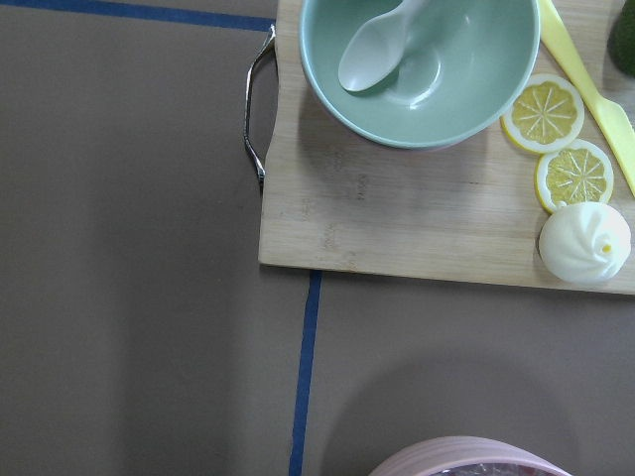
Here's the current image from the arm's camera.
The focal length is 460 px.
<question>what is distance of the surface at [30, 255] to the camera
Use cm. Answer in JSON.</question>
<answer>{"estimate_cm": 34.2}</answer>
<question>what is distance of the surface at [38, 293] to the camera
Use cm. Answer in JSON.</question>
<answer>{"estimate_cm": 34.2}</answer>
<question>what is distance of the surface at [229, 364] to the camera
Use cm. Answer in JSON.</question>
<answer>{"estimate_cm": 34.6}</answer>
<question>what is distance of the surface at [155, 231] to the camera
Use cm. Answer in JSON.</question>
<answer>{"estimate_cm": 34.3}</answer>
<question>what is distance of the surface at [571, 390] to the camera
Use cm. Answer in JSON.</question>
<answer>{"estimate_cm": 35.0}</answer>
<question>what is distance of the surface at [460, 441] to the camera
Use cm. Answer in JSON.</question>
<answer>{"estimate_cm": 30.1}</answer>
